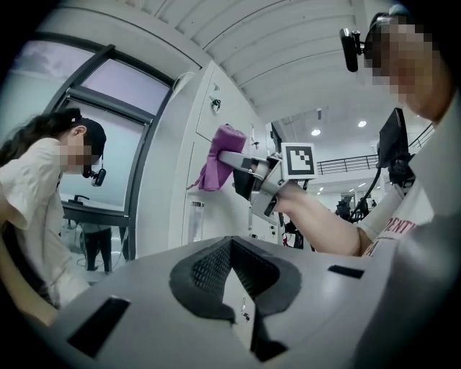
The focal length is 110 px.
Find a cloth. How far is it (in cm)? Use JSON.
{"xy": [227, 138], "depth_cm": 20.4}
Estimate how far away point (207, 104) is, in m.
0.314
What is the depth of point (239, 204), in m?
0.409
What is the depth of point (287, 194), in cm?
19.4
